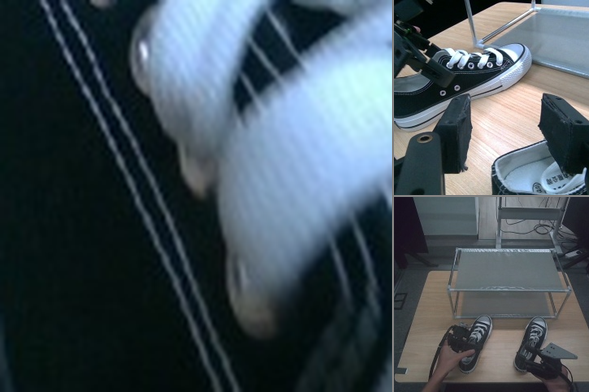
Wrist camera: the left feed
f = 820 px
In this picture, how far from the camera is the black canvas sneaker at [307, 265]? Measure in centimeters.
7.1
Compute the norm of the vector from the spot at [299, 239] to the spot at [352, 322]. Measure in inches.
0.4
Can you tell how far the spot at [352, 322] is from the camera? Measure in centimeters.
7.2
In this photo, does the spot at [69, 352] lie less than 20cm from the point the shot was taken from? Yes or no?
yes
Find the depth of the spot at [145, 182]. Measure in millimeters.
89
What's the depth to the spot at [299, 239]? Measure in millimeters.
71
